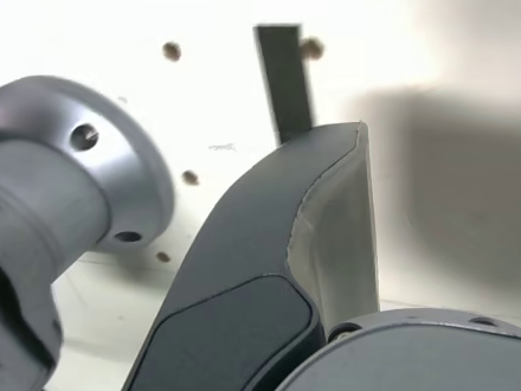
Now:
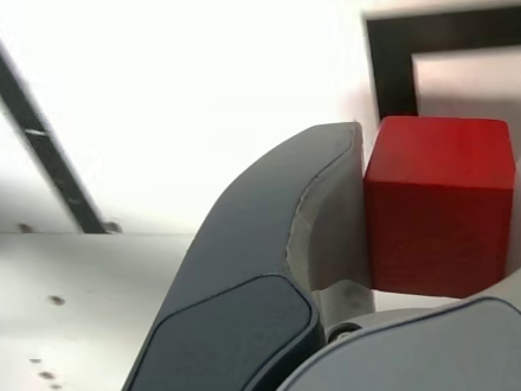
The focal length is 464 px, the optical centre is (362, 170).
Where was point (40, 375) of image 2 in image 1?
out of view
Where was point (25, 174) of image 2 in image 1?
hidden
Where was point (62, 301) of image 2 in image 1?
hidden
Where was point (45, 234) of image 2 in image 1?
hidden
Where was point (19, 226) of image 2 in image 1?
hidden
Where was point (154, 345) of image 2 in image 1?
on the gripper
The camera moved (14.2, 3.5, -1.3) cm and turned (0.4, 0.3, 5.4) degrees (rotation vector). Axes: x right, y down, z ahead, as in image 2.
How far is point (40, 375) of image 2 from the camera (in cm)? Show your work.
Match in image 1: out of view, so can't triangulate
Depth by eye: about 38.9 cm
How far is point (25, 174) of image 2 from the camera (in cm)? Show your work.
Match in image 1: hidden, so can't triangulate
Depth by eye: about 25.5 cm
